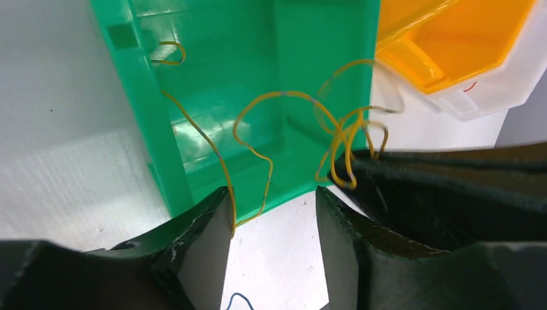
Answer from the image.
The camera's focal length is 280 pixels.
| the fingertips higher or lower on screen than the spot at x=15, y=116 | lower |
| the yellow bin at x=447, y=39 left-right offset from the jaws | 17 cm right |
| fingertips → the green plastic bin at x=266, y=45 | 11 cm |
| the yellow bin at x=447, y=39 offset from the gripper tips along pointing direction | 19 cm |
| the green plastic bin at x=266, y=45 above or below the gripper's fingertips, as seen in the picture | above |
